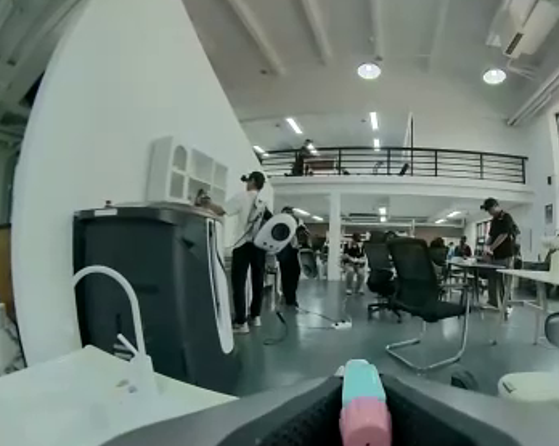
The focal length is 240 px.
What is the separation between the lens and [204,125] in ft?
9.204

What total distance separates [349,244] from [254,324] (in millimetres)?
2360

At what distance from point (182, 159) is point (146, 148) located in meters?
0.334

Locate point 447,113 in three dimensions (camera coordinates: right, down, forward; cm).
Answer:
(361.2, -270.8, 451.5)

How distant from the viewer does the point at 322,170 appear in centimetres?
570.7

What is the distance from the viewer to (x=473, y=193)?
404.5 centimetres

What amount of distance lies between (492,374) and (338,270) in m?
3.957

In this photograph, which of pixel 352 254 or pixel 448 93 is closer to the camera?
pixel 352 254

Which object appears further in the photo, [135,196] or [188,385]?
[135,196]

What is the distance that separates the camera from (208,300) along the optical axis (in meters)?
1.135

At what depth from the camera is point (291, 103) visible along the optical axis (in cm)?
583.9

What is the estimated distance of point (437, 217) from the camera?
528.9 cm

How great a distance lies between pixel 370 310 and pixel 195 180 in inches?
92.57

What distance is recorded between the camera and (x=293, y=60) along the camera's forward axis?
544.3 centimetres

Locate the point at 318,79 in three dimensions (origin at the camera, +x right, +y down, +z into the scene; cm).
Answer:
(77.2, -347.0, 550.8)

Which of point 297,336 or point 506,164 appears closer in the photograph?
point 297,336

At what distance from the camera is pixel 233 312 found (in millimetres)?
2205
